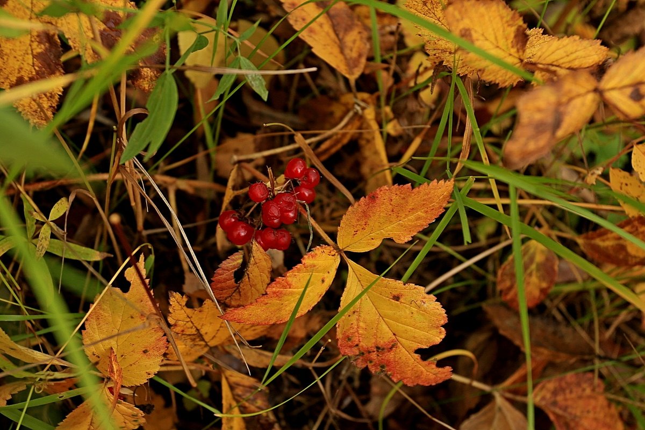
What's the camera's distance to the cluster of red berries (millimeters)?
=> ~263 mm
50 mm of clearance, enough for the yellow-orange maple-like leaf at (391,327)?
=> yes
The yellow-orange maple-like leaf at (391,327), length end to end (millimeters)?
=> ~59 mm
